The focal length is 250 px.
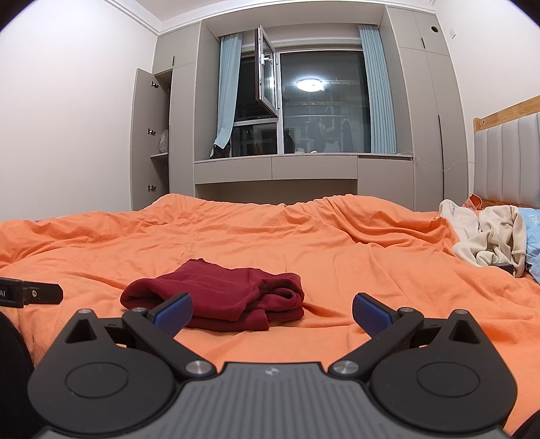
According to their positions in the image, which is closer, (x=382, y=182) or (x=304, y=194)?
(x=382, y=182)

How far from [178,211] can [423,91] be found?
211.5 cm

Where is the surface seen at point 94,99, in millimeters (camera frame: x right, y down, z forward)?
(-1447, -1104, 1407)

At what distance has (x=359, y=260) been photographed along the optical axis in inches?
25.07

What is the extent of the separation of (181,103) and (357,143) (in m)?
1.91

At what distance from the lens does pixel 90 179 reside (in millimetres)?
1542

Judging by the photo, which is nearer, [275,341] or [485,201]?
[275,341]

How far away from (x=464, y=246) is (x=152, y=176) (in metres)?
2.52

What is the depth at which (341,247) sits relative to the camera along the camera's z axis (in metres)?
0.83

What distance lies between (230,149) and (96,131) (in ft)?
4.26

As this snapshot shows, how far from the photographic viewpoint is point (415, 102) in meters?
1.60

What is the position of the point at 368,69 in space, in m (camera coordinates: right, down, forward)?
(0.975, -1.710, 2.024)

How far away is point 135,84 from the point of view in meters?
1.81

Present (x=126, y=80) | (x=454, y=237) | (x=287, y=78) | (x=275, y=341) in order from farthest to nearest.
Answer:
(x=287, y=78) > (x=126, y=80) > (x=454, y=237) > (x=275, y=341)

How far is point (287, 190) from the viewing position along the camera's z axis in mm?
2101

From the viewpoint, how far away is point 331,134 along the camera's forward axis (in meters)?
2.61

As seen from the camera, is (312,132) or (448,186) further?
(312,132)

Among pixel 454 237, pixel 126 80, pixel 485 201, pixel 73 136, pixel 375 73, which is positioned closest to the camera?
pixel 454 237

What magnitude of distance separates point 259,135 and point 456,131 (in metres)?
2.04

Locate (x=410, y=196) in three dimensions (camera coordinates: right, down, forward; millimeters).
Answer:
(1091, -310, 1761)

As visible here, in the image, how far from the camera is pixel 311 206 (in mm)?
1085

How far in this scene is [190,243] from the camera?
91.3 cm

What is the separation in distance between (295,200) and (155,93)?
1.85 meters
